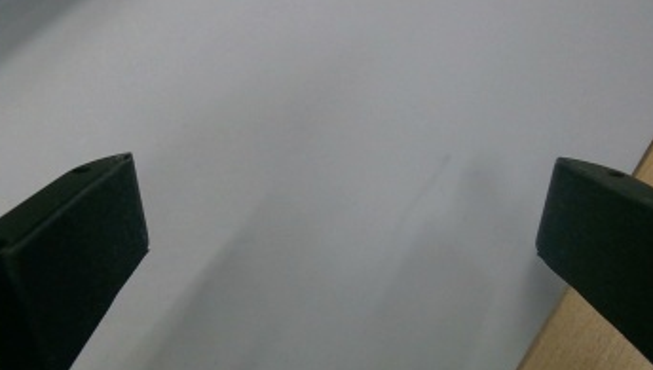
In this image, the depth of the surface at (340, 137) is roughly 13.2 centimetres.
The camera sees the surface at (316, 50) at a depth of 14.9 centimetres.
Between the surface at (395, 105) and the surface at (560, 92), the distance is 5.3 centimetres.
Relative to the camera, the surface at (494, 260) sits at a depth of 11.3 centimetres.
